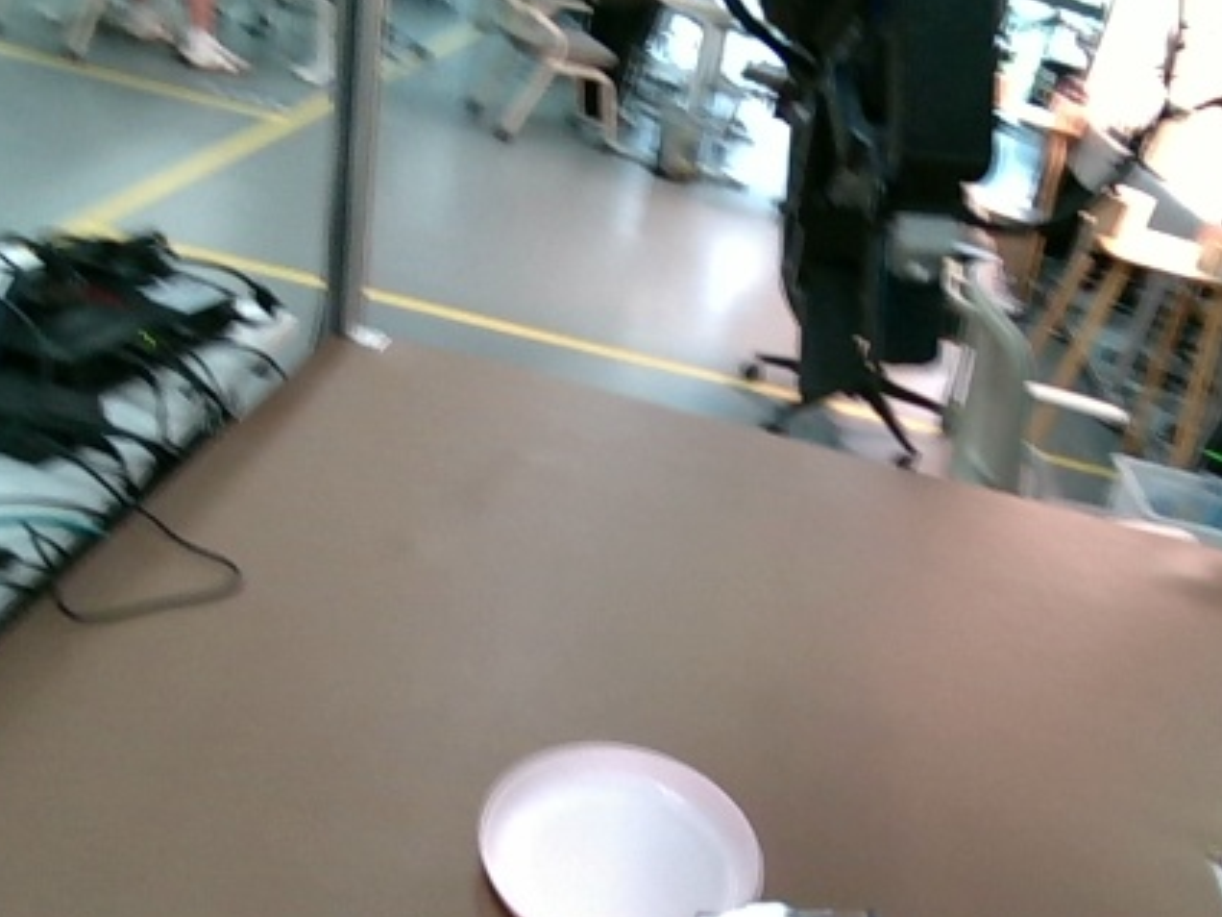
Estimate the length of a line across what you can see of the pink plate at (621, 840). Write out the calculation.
Physical size ≈ 19.4 cm
Edges: (480, 853), (749, 825)
Apparent size = sqrt((749 - 480)^2 + (853 - 825)^2) = 270 px
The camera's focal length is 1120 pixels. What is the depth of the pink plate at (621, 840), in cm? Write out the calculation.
Depth = focal length * physical size / apparent size = 1120 * 19.4 / 270 = 80.5 cm
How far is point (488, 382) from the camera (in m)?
1.425
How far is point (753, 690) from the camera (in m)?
1.003
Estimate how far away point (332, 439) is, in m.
1.204
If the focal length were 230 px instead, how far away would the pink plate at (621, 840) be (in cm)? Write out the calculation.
Depth = focal length * physical size / apparent size = 230 * 19.4 / 270 = 16.5 cm
